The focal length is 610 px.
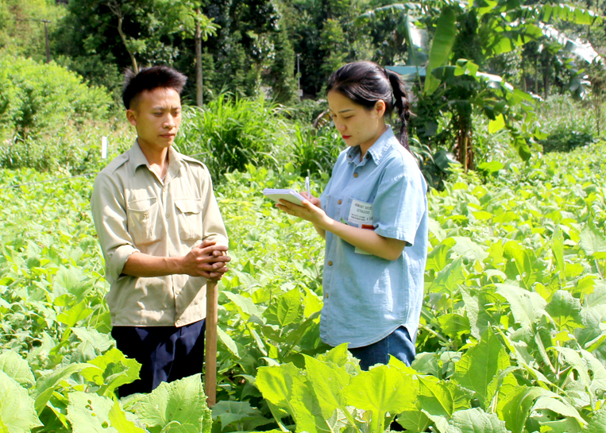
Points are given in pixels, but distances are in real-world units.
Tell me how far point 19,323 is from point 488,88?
25.2 feet

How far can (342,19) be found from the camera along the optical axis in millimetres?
37836

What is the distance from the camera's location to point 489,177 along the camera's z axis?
336 inches

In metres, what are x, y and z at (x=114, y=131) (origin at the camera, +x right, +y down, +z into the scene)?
(-5.12, -2.31, 16.37)

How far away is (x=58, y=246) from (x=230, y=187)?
3.16 m

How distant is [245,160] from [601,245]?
6524 mm

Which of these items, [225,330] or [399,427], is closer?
[399,427]

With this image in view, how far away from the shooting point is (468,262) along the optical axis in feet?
8.19

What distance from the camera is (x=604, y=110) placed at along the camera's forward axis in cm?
1877

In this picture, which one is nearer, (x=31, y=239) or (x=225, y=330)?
(x=225, y=330)

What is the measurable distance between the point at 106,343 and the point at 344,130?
101 cm

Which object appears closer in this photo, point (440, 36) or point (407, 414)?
point (407, 414)

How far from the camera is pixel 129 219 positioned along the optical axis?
2.10 metres

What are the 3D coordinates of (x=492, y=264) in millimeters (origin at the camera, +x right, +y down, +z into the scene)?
(733, 185, 2441)

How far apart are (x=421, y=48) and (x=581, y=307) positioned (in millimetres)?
9084

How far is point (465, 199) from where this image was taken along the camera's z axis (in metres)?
4.20

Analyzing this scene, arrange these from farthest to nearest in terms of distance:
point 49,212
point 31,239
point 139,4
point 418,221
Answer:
point 139,4 > point 49,212 > point 31,239 > point 418,221

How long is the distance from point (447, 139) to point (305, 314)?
7.56 meters

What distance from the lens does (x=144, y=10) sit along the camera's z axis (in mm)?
26992

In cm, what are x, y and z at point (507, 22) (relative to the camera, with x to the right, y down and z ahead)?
(297, -282, 900)

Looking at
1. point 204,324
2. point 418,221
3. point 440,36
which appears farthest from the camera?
point 440,36

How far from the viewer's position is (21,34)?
3852 centimetres

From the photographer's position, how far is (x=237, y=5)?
31.5 metres
